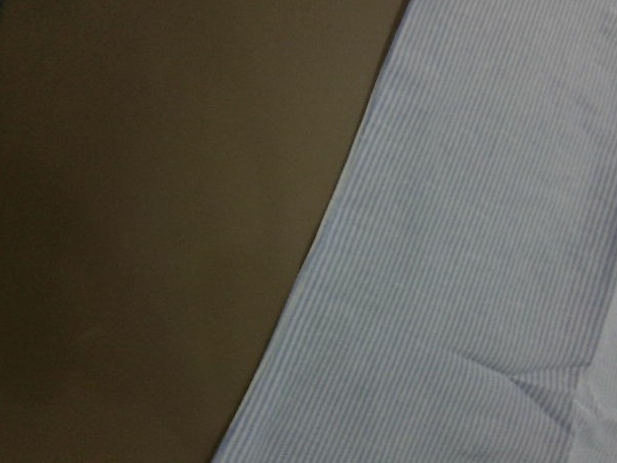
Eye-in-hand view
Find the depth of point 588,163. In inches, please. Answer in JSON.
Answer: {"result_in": 8.4}
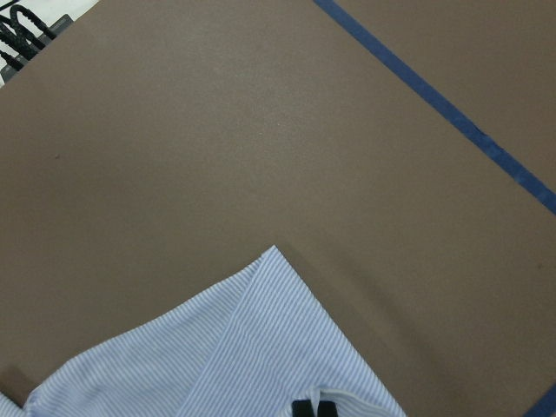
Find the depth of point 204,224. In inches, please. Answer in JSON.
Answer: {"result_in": 10.4}
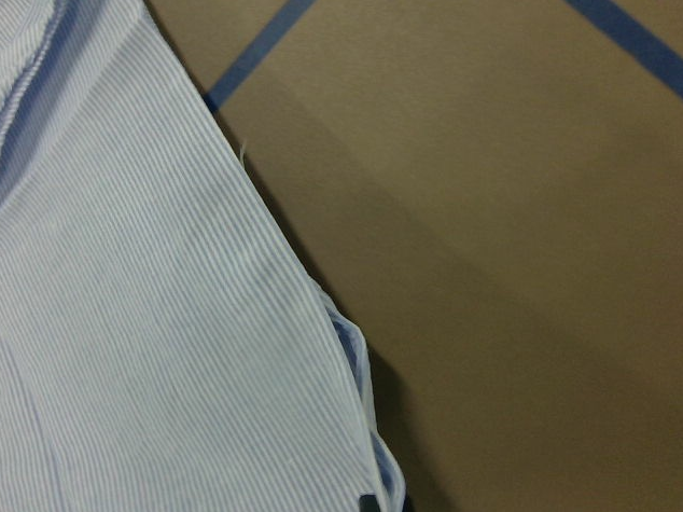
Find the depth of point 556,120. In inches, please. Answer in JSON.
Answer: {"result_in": 7.0}
